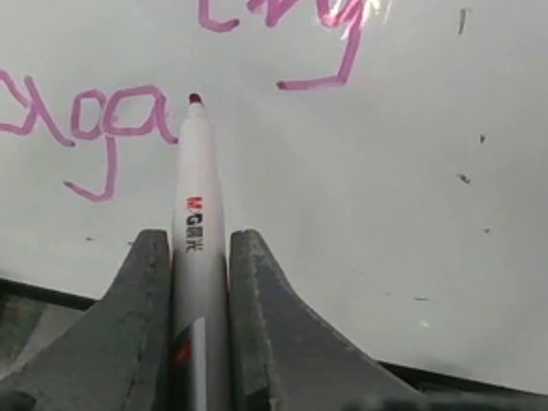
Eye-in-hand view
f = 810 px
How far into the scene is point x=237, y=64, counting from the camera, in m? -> 0.211 meters.
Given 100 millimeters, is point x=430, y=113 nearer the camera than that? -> No.
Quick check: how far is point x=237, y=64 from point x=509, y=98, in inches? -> 2.8 inches.
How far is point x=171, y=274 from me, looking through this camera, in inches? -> 5.0 inches.
